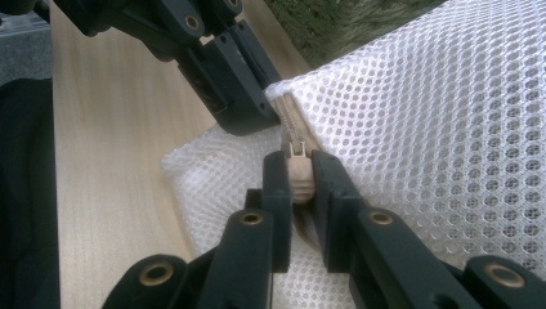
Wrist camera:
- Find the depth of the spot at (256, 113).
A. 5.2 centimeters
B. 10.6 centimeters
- B
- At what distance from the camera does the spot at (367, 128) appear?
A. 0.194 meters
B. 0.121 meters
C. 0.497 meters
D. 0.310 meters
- B
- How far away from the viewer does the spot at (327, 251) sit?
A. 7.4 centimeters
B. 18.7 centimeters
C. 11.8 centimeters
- A
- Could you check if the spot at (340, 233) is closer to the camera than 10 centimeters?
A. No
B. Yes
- B
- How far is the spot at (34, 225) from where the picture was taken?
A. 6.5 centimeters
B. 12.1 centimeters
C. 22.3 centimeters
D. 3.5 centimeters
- C
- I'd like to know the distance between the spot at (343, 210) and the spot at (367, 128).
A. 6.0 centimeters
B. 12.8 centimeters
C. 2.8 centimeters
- A
